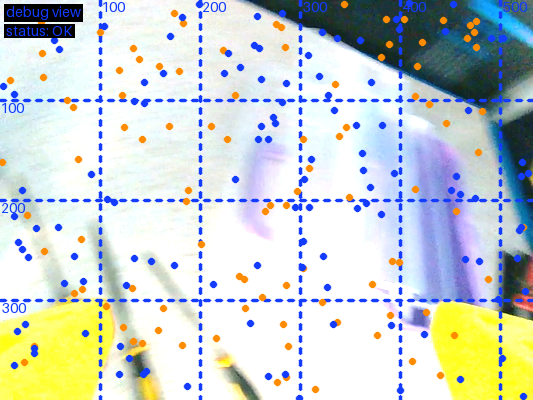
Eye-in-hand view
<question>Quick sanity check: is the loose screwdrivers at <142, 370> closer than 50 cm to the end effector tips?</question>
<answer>yep</answer>
